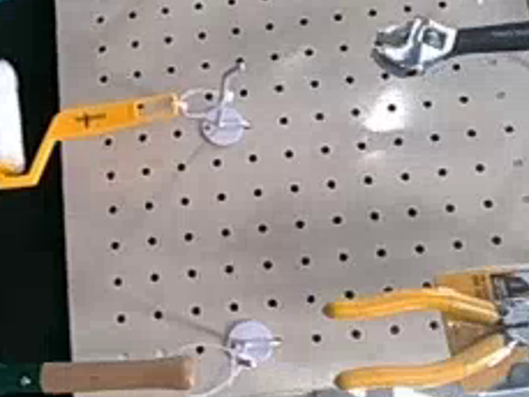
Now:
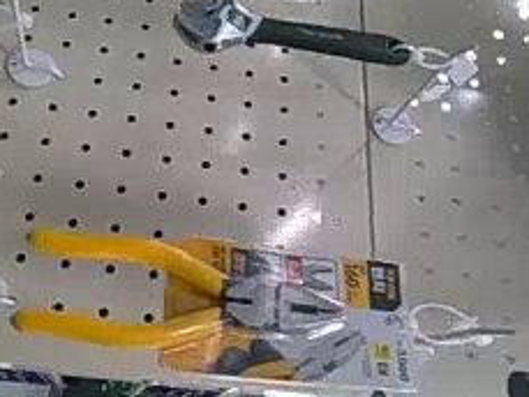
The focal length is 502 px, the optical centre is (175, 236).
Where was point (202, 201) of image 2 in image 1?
[411, 213]
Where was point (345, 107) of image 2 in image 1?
[525, 78]
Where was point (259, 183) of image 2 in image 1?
[460, 180]
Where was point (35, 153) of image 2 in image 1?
[253, 205]
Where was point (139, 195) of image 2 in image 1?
[355, 221]
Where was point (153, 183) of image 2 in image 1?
[363, 206]
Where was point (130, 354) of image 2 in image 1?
[388, 364]
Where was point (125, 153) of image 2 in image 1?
[330, 184]
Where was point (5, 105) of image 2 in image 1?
[212, 167]
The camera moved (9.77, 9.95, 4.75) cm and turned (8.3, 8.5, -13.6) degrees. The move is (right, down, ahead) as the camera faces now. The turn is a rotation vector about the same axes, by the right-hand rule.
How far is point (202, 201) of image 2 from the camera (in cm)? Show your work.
Match in image 1: (411, 213)
Lens distortion: small
With the camera's turn undone = (411, 213) rotated by (-8.3, -8.5, 13.6) degrees = (318, 330)
Disparity in y = 330 - 201 = 129 px
Pixels from centre = 330 - 236 = 94 px
Depth = (focal length * move down - pixels from centre * move ahead) / disparity = (502 * 9.95 - 94 * 4.75) / 129 = (4994.9 - 446.5) / 129 = 4548.4 / 129 = 35.3 cm
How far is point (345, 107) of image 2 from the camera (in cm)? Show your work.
Match in image 1: (525, 78)
Lens distortion: small
With the camera's turn undone = (525, 78) rotated by (-8.3, -8.5, 13.6) degrees = (434, 233)
Disparity in y = 233 - 107 = 126 px
Pixels from centre = 233 - 236 = -3 px
Depth = (focal length * move down - pixels from centre * move ahead) / disparity = (502 * 9.95 - (-3) * 4.75) / 126 = (4994.9 - (-14.25)) / 126 = 5009.15 / 126 = 39.8 cm
